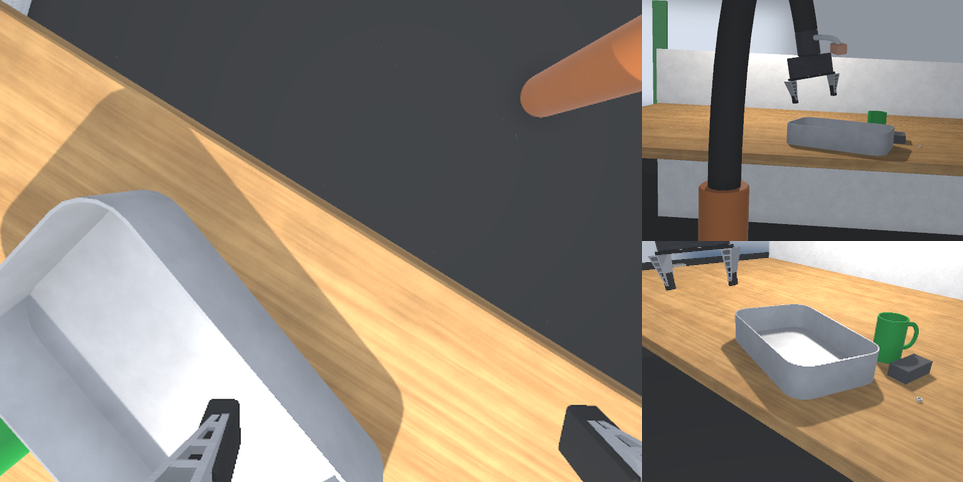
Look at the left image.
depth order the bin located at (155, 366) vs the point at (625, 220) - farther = point at (625, 220)
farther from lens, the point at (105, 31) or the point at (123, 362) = point at (105, 31)
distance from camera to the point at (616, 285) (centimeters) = 88.1
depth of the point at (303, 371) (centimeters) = 28.8
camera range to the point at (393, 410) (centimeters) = 30.0
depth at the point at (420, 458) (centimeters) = 30.5
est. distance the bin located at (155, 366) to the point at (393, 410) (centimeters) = 19.9
